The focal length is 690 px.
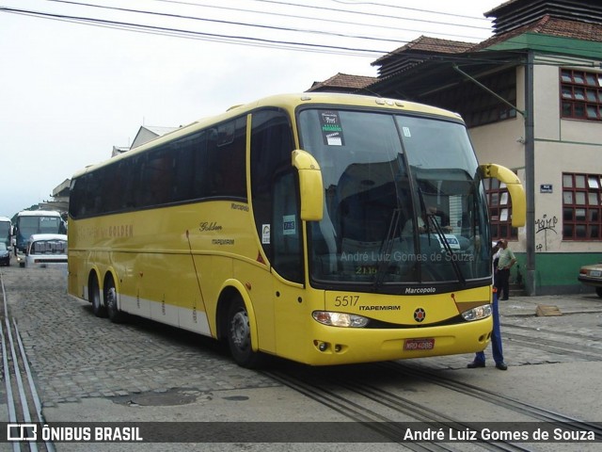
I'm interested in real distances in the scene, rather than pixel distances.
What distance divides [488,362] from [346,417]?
12.5 feet

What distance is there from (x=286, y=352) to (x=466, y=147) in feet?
10.7

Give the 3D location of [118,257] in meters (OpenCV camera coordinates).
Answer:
(-3.64, 0.63, 13.73)

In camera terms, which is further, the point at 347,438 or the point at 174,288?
the point at 174,288

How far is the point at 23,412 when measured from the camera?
663 centimetres

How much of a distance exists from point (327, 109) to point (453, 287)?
2440mm

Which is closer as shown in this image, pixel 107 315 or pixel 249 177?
pixel 249 177

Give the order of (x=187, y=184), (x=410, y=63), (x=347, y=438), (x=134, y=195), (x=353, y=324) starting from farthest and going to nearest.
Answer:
1. (x=410, y=63)
2. (x=134, y=195)
3. (x=187, y=184)
4. (x=353, y=324)
5. (x=347, y=438)

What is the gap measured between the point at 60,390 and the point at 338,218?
3.60 meters

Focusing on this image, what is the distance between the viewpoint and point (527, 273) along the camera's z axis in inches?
792

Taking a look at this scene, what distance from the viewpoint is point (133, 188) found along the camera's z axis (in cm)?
1302

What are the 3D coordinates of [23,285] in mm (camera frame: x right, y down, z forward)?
(-9368, 2020, 23203)

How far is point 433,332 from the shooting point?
24.6ft

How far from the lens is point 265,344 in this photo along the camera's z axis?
26.6 ft

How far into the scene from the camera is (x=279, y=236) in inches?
307

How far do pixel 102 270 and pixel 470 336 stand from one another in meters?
9.58

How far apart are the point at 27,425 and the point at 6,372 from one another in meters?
2.76

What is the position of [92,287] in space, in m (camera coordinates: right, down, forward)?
(-4.80, 1.42, 15.80)

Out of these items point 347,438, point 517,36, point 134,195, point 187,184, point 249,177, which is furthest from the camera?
point 517,36

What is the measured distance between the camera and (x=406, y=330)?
7.36m

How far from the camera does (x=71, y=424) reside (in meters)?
6.21

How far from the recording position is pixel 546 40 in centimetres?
2048

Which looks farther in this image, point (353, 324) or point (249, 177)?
point (249, 177)
